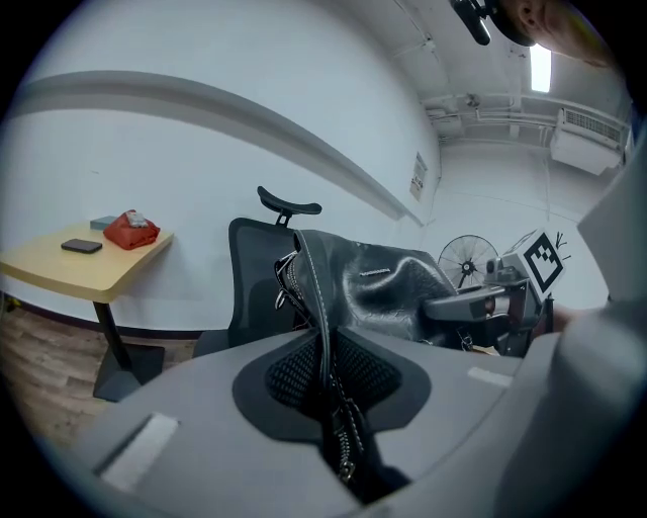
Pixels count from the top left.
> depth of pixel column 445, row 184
192.2 cm
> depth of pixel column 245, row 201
78.7 cm
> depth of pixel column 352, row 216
133.7 cm
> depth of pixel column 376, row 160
110.6 cm
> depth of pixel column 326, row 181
106.7 cm
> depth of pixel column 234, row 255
58.5 cm
